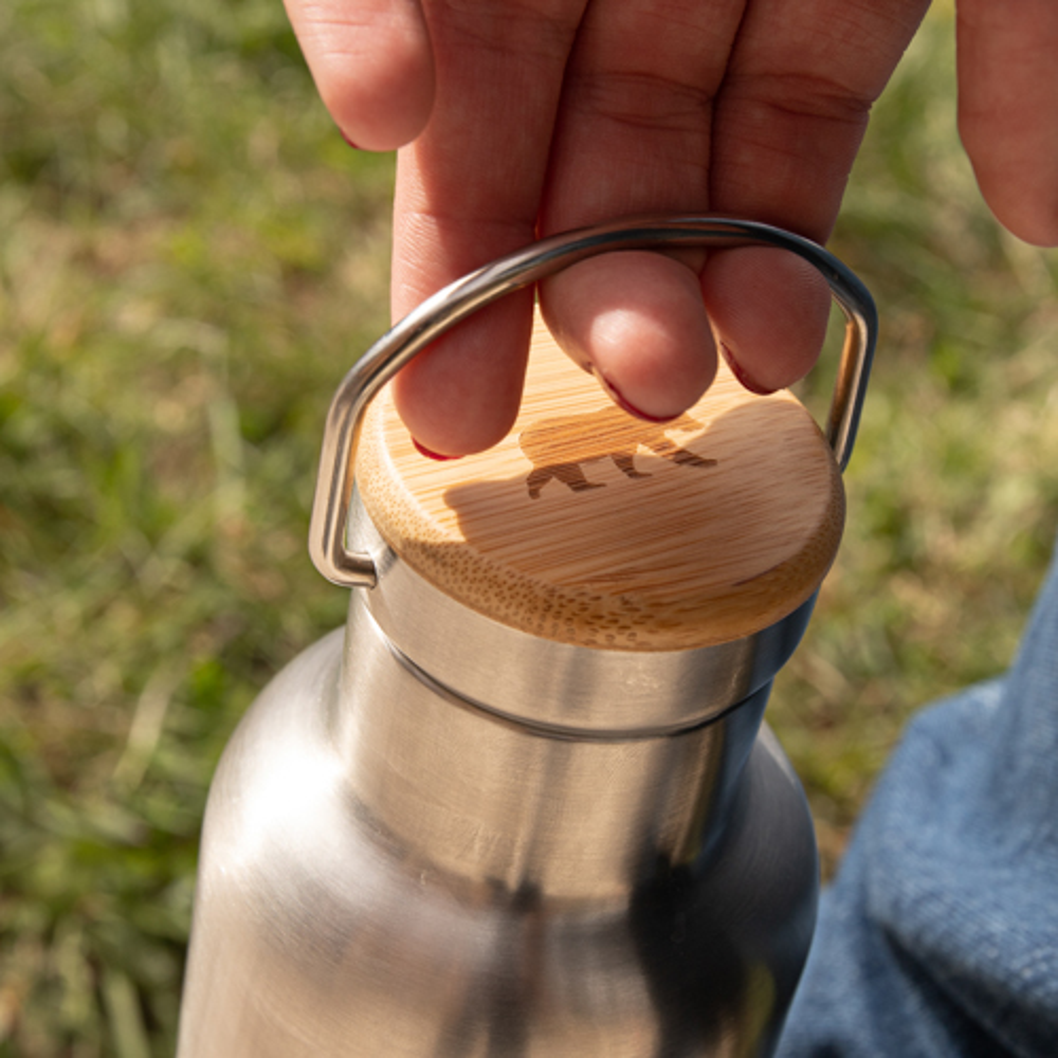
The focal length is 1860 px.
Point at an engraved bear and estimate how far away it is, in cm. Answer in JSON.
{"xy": [599, 445], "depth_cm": 21.8}
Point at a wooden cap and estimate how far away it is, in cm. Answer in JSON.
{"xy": [614, 513], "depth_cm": 20.6}
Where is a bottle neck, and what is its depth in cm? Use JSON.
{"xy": [527, 781], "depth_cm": 20.3}
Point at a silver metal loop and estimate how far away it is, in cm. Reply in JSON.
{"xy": [525, 276], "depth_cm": 19.6}
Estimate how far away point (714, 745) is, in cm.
20.8
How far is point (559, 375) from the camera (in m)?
0.232
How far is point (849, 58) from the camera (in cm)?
26.6
